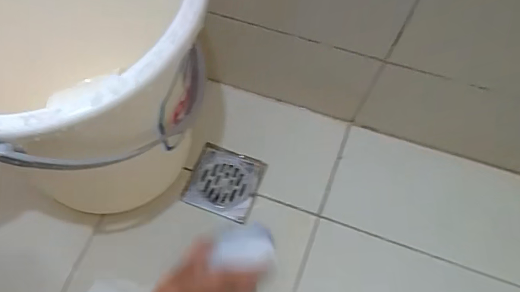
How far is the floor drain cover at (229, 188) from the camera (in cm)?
62.6
